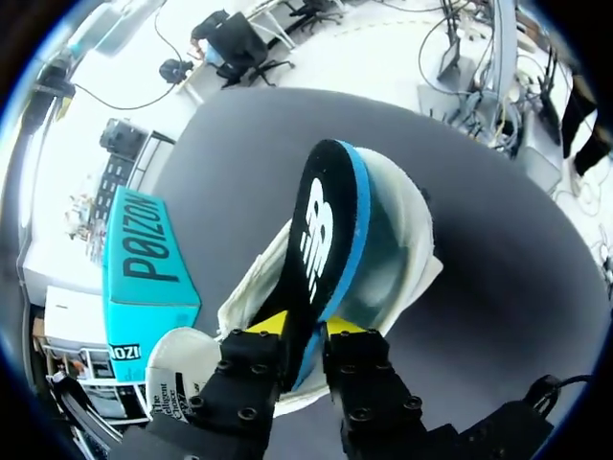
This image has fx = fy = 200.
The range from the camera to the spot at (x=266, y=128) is 294 millimetres.
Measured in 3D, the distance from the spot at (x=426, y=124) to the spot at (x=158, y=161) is 3178 millimetres.
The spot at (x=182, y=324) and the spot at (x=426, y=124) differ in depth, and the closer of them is the spot at (x=426, y=124).
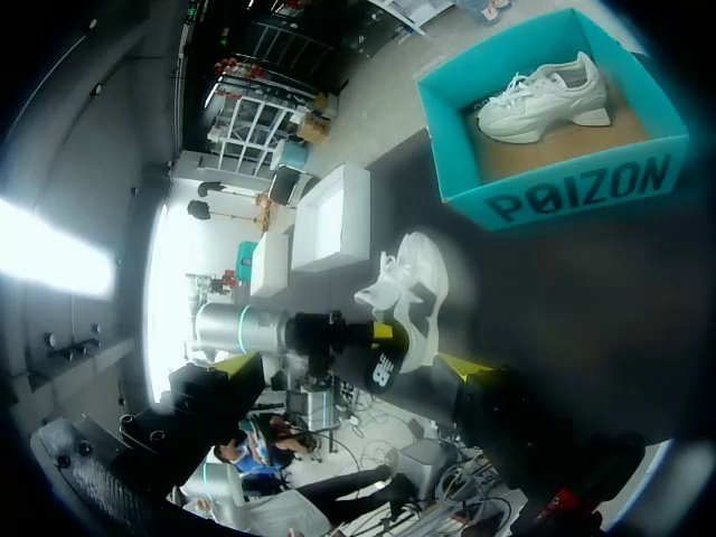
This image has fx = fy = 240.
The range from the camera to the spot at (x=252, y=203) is 4527 millimetres.
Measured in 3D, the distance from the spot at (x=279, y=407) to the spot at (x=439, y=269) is 2442 millimetres.
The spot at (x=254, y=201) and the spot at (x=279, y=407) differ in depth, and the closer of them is the spot at (x=279, y=407).
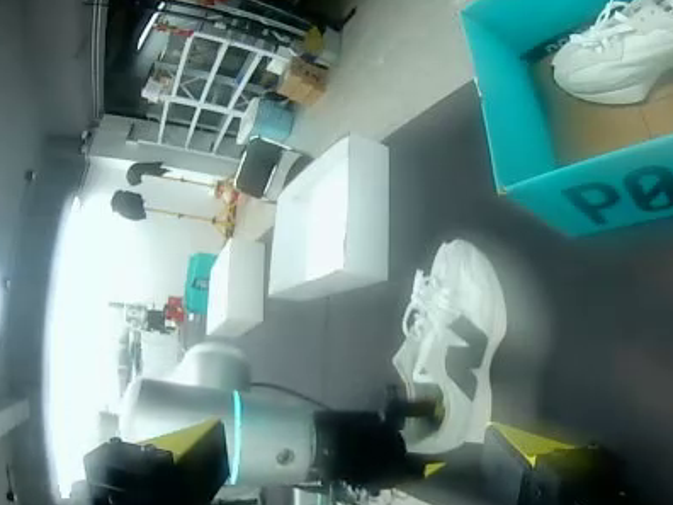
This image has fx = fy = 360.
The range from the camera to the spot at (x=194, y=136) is 4761 millimetres.
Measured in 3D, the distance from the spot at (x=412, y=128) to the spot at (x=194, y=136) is 4862 millimetres.
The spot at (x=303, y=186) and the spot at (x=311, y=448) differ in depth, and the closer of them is the spot at (x=311, y=448).
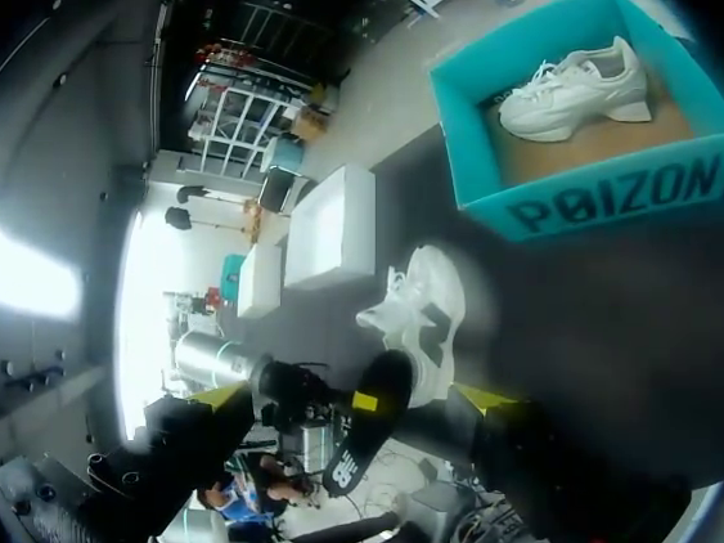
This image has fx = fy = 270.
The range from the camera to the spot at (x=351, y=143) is 2489 millimetres.
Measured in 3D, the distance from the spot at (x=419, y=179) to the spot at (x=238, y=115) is 4160 millimetres.
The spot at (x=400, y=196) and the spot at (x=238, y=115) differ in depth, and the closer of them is the spot at (x=400, y=196).
